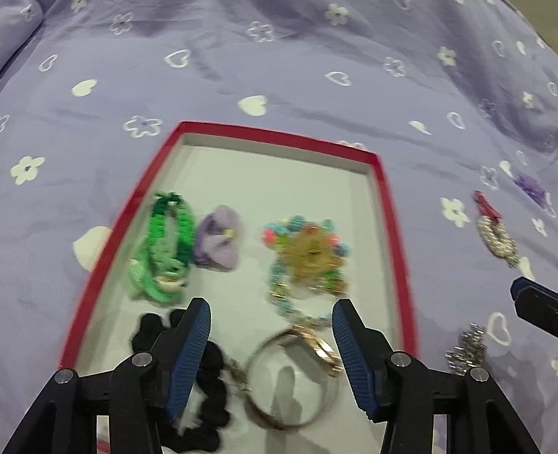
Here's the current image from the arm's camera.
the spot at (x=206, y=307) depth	0.107 m.
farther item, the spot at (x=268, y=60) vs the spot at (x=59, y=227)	The spot at (x=268, y=60).
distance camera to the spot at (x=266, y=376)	0.157 m.
